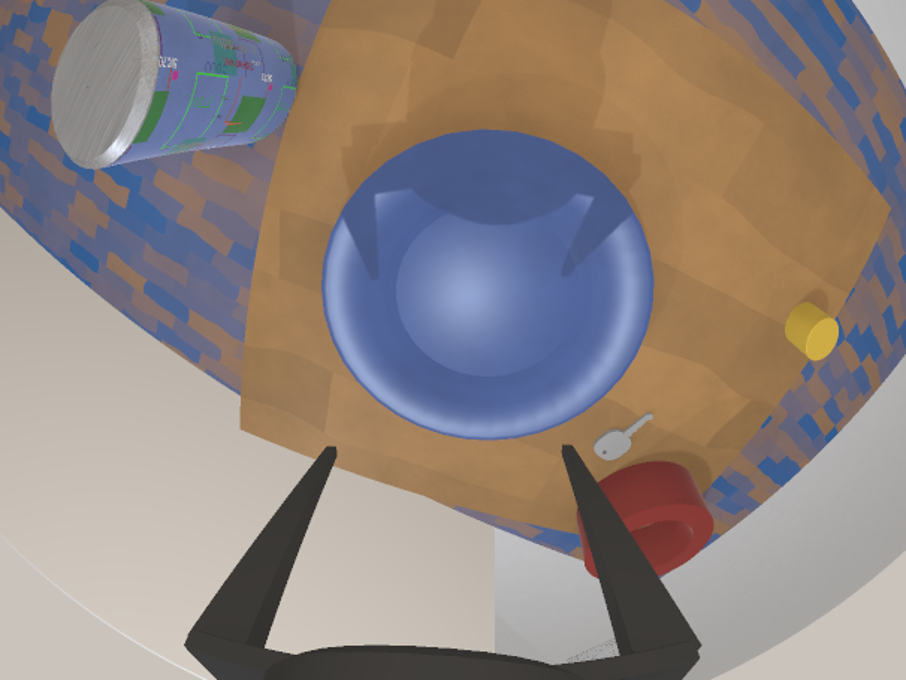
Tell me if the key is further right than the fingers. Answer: yes
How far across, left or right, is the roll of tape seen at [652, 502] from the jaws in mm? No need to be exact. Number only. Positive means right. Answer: 143
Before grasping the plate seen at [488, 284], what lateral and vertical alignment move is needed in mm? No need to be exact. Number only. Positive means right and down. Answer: 20, -45
